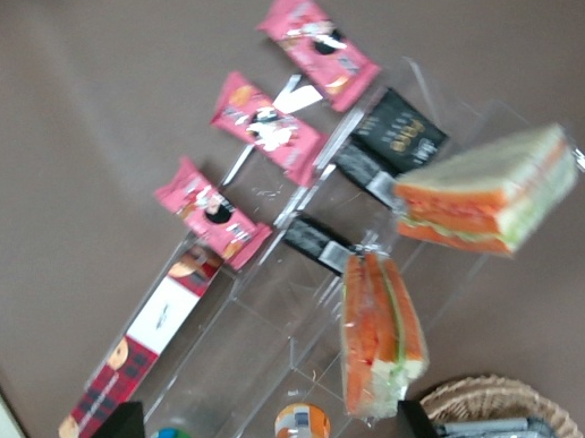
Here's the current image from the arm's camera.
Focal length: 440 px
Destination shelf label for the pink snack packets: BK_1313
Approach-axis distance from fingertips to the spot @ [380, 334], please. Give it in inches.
5.8 inches.
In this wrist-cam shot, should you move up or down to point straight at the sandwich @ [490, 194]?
Up.
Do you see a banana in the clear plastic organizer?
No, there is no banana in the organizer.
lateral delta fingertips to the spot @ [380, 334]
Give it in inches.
Right by 2.5 inches.
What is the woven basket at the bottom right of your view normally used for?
Holding or carrying items
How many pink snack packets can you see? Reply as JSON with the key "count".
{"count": 3}
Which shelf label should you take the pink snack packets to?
BK_1313
